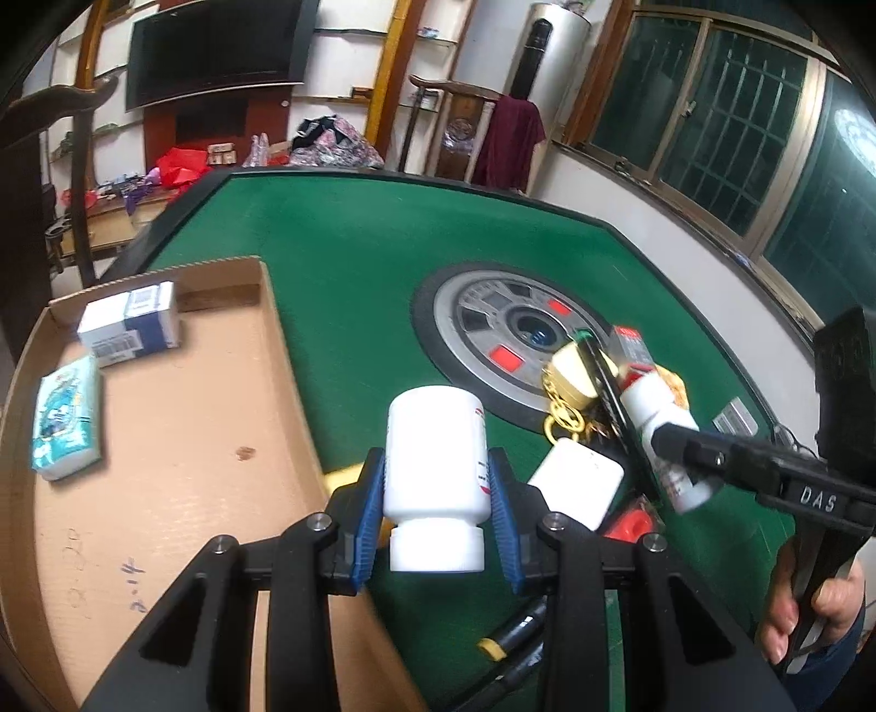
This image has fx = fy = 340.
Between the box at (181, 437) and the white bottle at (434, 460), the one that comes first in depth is the white bottle.
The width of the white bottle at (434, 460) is 1.2in.
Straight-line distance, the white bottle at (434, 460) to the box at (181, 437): 6.0in.
